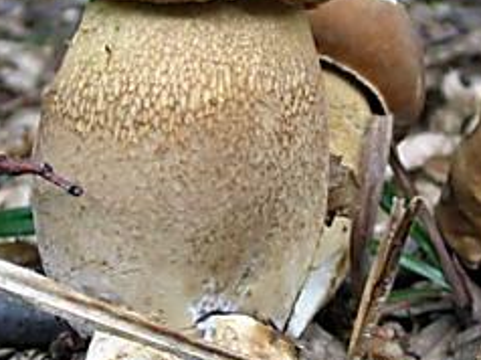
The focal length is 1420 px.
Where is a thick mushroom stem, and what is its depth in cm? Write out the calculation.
Location: (184, 158)
Edge pixels: (172, 324), (197, 5)
Apparent span = √((197 − 172)² + (324 − 5)²) = 320 px
Real span ≈ 9.1 cm
Distance = focal length × real span / apparent span = 1420 × 9.1 / 320 = 40.4 cm
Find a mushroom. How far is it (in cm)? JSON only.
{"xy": [193, 90], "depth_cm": 39.9}
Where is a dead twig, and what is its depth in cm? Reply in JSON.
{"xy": [81, 306], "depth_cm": 38.6}
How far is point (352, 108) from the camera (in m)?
0.472
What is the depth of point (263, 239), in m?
0.409
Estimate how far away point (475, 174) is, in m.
0.457
